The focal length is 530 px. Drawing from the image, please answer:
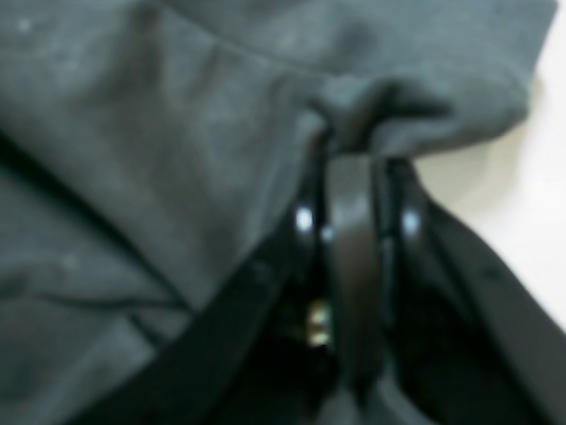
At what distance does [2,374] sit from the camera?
0.428 feet

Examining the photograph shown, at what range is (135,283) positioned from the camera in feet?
0.42

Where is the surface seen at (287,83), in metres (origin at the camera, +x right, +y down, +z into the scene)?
(0.002, -0.030, 0.126)

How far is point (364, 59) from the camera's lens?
0.12m

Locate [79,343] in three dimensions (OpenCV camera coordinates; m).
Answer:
(-0.045, 0.030, 0.128)

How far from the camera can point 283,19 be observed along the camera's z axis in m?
0.13

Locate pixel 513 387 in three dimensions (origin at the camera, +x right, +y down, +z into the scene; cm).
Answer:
(2.7, 2.1, 5.8)

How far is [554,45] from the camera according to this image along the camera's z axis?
11.6 centimetres

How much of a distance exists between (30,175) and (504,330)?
0.11m

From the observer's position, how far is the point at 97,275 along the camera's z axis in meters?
0.13

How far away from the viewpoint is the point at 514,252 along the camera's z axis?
119 millimetres

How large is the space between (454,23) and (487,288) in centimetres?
7.0

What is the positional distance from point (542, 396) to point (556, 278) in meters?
0.07

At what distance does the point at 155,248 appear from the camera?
12.5 centimetres

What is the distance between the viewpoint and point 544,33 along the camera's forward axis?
4.56 inches
